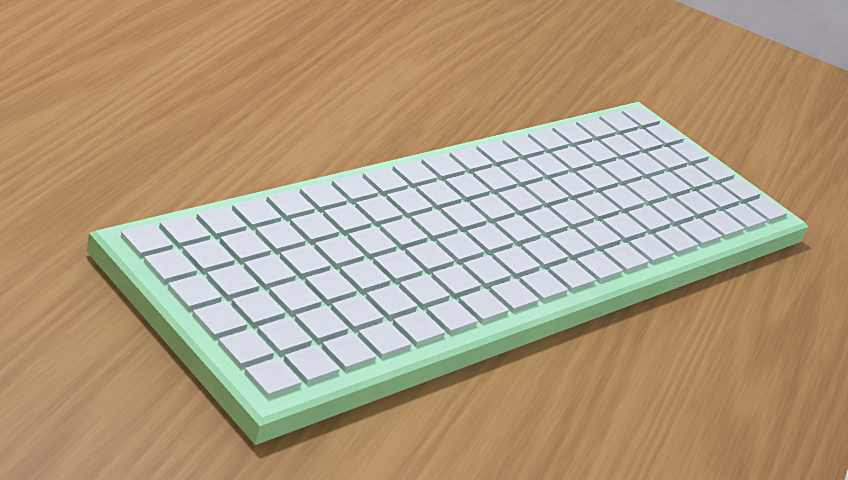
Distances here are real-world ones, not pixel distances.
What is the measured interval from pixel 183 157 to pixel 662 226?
0.240 m

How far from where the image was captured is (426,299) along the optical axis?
623mm

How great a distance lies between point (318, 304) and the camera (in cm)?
60.4

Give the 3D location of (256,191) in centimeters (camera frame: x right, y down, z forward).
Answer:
(-8.0, -2.3, 68.9)

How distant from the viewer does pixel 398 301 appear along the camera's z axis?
2.024 feet

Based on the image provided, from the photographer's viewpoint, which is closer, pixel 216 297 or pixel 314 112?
pixel 216 297

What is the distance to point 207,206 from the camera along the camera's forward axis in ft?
2.117

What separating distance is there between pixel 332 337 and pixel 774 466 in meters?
0.198

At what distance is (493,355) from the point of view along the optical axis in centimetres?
62.6

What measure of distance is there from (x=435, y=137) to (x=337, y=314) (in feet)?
0.639

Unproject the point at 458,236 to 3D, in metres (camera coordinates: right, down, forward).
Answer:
(0.016, -0.002, 0.669)

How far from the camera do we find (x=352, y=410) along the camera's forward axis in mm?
579

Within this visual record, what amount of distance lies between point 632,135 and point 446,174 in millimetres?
134

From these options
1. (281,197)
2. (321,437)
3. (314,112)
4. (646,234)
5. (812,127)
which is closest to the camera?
(321,437)

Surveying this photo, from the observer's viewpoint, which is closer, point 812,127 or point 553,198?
point 553,198

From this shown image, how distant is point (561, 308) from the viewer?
647 mm

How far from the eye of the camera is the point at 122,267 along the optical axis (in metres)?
0.597
